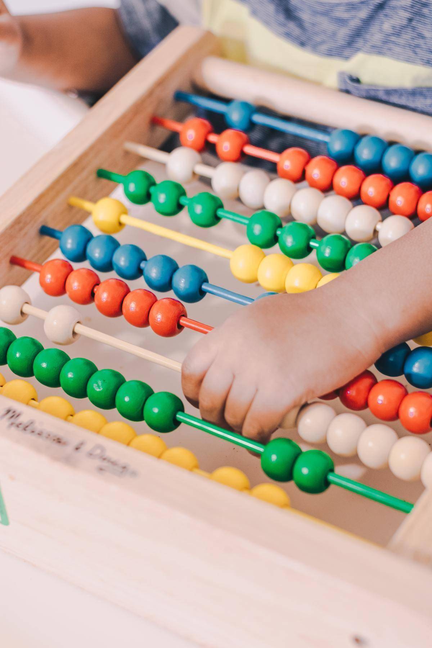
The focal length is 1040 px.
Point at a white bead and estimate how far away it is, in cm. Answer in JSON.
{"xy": [376, 445], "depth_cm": 46.8}
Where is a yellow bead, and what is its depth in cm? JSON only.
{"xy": [231, 477], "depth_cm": 46.5}
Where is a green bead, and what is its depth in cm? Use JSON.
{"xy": [280, 459], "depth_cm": 46.1}
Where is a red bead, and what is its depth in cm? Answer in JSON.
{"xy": [386, 399], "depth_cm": 47.9}
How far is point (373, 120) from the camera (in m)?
0.61
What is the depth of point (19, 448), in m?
0.45
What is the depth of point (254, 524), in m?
0.42
